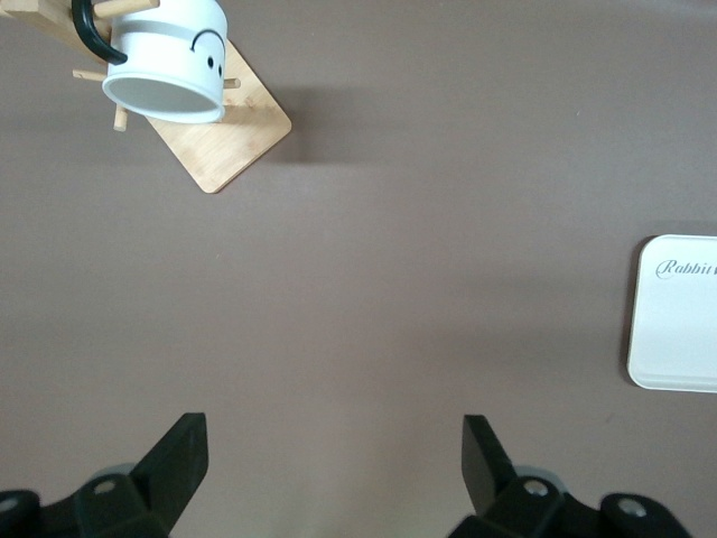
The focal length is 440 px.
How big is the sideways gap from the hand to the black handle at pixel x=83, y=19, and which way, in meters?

left by 0.181 m

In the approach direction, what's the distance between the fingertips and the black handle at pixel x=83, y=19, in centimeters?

15.2 cm

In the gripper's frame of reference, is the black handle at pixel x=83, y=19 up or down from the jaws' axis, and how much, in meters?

up by 0.224 m

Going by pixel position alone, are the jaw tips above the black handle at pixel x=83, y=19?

no

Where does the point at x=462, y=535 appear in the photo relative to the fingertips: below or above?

below

